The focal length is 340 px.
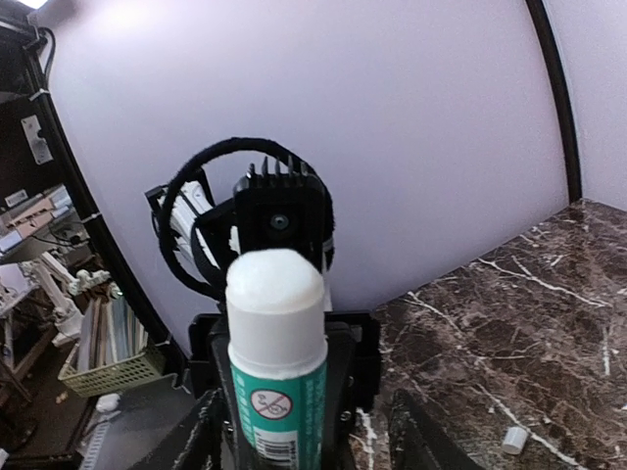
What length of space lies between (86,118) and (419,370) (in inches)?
26.61

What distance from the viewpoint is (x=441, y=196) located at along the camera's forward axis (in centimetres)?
61.9

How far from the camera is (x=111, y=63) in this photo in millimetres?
460

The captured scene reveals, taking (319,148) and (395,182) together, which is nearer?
(319,148)

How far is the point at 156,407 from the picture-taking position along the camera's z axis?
538 mm

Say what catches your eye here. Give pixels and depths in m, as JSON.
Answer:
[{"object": "glue stick", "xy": [280, 392], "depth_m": 0.066}]

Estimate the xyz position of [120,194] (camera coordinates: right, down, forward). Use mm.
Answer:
(-327, -73, 532)

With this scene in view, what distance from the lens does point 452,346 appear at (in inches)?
17.48

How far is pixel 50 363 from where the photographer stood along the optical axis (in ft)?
8.580

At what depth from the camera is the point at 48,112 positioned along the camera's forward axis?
44.7 cm

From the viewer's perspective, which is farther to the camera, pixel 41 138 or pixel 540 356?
pixel 41 138

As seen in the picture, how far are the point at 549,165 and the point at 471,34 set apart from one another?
359 mm

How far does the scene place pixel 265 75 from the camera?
511mm

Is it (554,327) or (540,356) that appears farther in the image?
(554,327)

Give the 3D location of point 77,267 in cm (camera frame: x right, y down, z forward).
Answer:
(-75.7, 10.7, 94.5)

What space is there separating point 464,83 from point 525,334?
0.467 m

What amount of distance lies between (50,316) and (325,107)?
13.116ft

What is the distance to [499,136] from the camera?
1.971 ft
